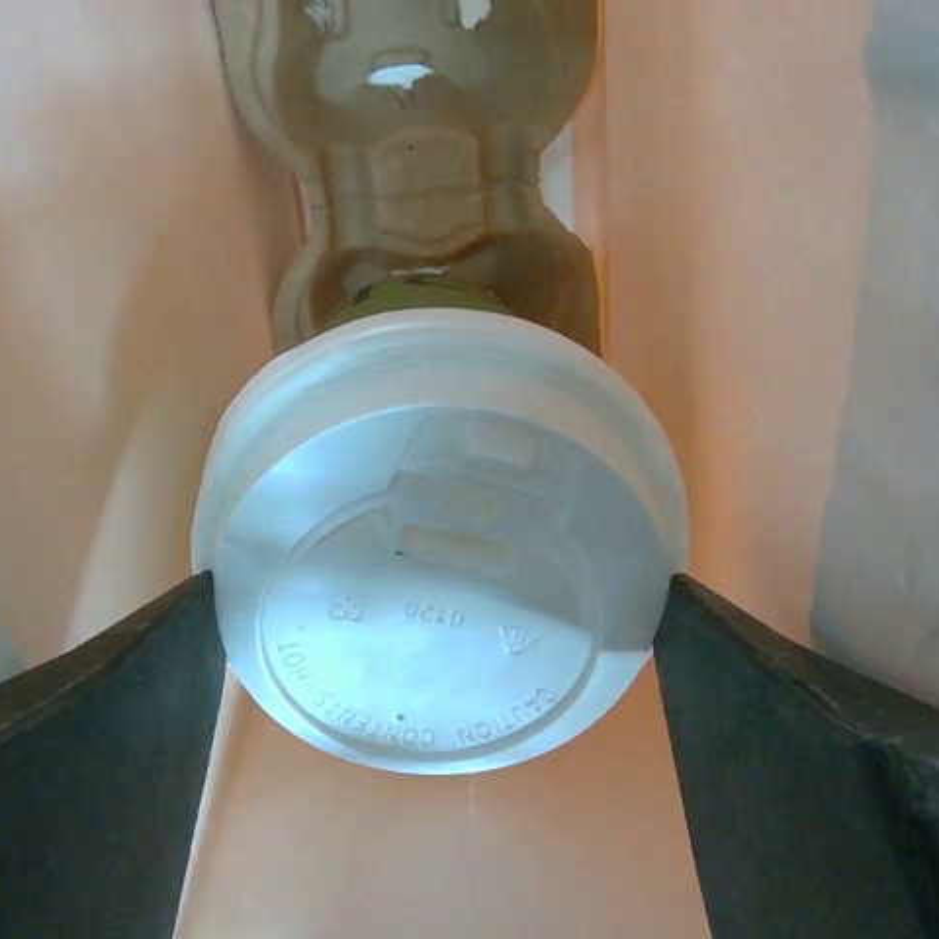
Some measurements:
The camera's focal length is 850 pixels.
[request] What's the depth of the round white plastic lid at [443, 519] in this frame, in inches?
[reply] Close to 5.0 in.
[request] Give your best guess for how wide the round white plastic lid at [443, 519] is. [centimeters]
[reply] 7.8 cm wide.
